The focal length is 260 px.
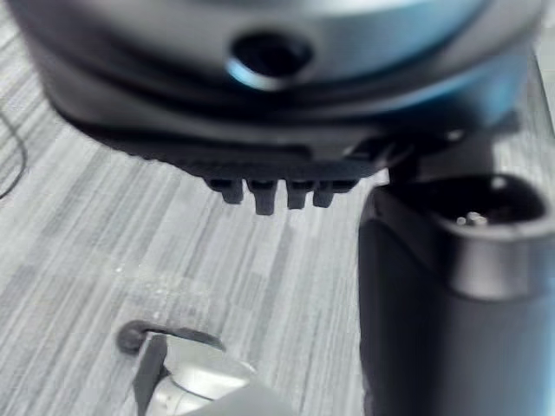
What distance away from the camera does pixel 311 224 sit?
0.704m

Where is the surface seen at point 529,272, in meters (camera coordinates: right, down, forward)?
(0.036, 0.007, 0.038)

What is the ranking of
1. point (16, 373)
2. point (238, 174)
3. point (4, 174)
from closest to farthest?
point (238, 174) < point (16, 373) < point (4, 174)

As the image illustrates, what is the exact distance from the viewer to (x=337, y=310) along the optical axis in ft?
2.211

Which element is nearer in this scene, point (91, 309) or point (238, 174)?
point (238, 174)

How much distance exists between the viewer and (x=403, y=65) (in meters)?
0.043

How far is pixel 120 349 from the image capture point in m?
0.487

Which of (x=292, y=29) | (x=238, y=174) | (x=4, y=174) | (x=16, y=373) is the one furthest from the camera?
(x=4, y=174)

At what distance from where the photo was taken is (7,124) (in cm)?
50.4

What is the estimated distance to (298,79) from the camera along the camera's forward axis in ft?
0.141

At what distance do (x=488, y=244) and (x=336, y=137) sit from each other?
0.030 m

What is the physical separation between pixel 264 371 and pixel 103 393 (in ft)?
0.991

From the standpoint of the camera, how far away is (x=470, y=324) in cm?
3.8

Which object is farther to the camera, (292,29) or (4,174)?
(4,174)

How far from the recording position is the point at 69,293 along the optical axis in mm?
478

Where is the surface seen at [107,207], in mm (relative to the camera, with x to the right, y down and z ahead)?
(-374, -34, 532)

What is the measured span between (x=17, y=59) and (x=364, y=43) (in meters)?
0.844

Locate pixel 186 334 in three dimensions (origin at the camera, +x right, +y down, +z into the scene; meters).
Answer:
(-0.209, 0.226, 0.527)

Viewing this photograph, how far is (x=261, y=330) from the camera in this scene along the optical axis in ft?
1.925

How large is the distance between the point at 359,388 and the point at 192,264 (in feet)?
1.684

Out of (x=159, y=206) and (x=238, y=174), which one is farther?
(x=159, y=206)

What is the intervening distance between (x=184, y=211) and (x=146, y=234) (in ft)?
0.294

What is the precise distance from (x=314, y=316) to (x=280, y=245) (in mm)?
196
